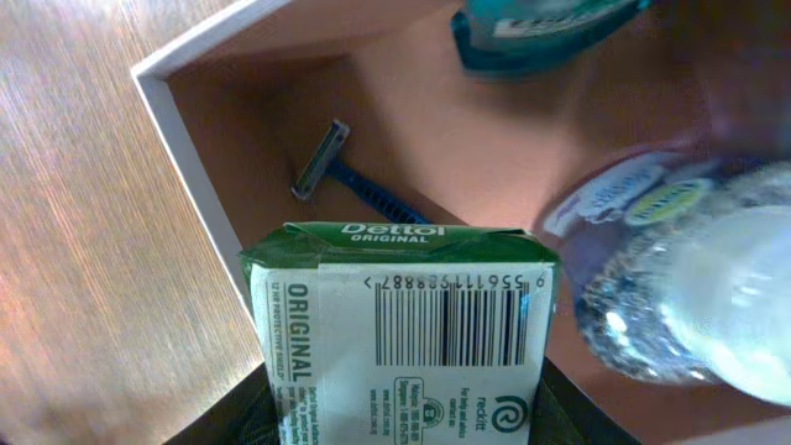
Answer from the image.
Query: Tell me the along-axis distance from the gripper's tips to the blue razor at <340, 174>.
1: 0.074m
2: 0.134m
3: 0.242m
Result: 2: 0.134m
Query: Straight-line distance, gripper fingertips to the green Dettol soap packet at <402, 334>?
1: 0.016m
2: 0.032m
3: 0.008m
Result: 2: 0.032m
Query: what's the in-plane offset to the blue razor at <340, 174> from the tool tip's line
1: left: 0.028m, up: 0.004m
2: right: 0.028m, up: 0.004m
Result: 1: left: 0.028m, up: 0.004m
